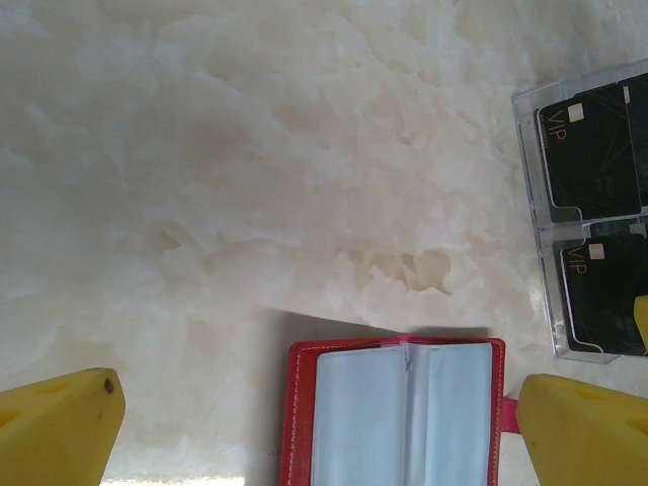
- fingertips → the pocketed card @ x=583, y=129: 27.8 centimetres
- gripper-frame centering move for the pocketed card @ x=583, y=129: right by 18.0 centimetres, up by 2.6 centimetres
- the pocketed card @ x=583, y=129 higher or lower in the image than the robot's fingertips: higher
